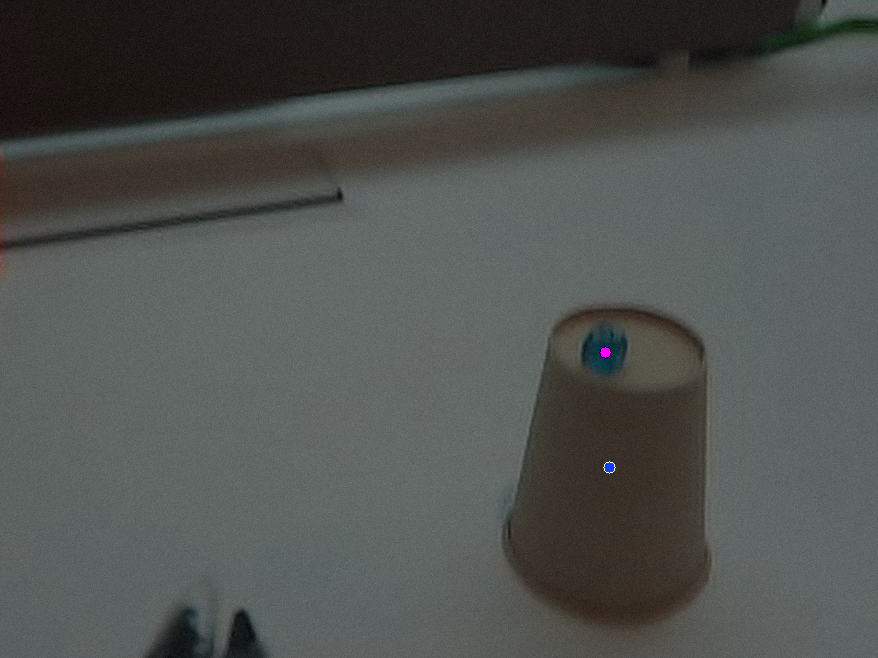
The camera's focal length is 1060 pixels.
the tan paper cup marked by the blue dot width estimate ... 65 mm.
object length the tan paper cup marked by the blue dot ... 110 mm.
